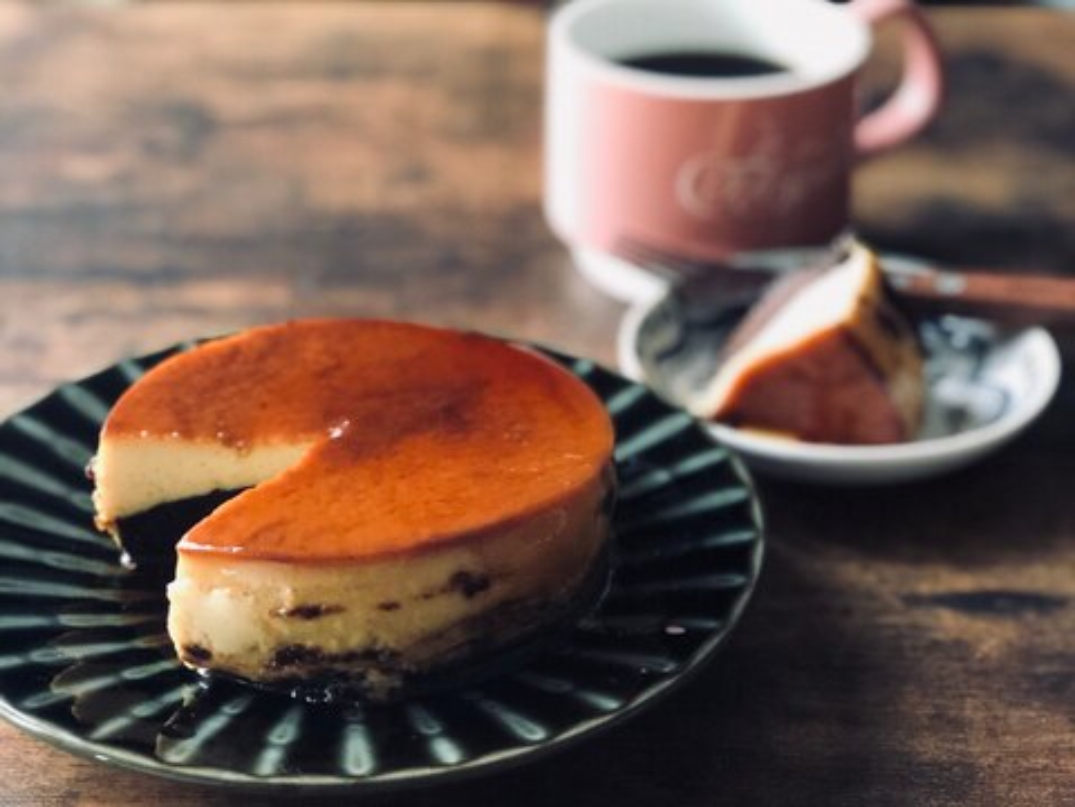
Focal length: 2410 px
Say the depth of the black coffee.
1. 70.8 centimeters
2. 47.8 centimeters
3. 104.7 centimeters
1
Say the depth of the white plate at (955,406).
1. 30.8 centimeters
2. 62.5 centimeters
2
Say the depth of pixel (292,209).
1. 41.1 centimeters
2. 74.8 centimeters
2
